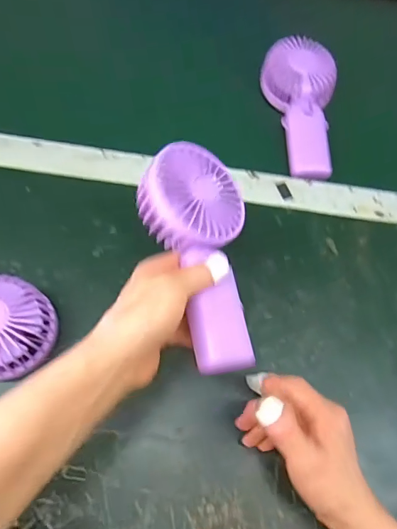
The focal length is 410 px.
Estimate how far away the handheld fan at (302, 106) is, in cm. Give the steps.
Opposite edges: (301, 36), (294, 177)
Physical size: about 16.9 cm
Size in the image = sqrt((301 - 294)^2 + (177 - 36)^2) = 141 px
Distance = focal length * physical size / size in the image = 410 * 16.9 / 141 = 49.1 cm
